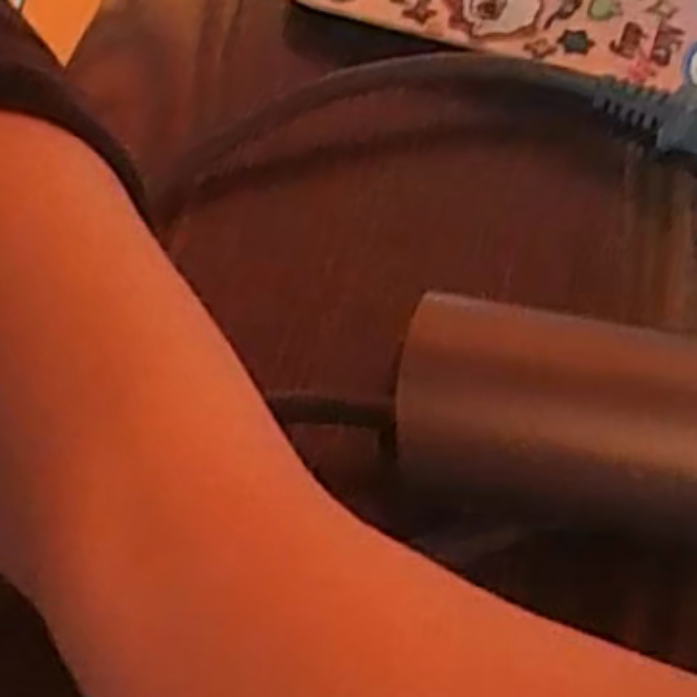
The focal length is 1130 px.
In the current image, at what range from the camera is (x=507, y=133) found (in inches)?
10.90

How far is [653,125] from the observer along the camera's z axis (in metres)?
0.257

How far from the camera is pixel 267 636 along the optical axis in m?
0.115

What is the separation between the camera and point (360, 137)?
0.280m

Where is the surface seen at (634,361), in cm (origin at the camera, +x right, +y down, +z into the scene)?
(4.9, 0.2, 19.0)

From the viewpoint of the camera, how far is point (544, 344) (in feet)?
0.620

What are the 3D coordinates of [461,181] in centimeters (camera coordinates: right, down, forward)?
(2.9, -4.3, 28.6)

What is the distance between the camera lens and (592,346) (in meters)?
0.190

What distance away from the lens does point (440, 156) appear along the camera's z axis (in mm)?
284

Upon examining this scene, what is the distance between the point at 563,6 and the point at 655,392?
5.03 inches

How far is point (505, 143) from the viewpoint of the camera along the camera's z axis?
0.915 feet

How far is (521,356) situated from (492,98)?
10.3cm

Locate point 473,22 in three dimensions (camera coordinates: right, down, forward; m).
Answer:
(0.031, -0.081, 0.275)

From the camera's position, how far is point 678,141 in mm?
251

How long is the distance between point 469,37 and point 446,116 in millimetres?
20
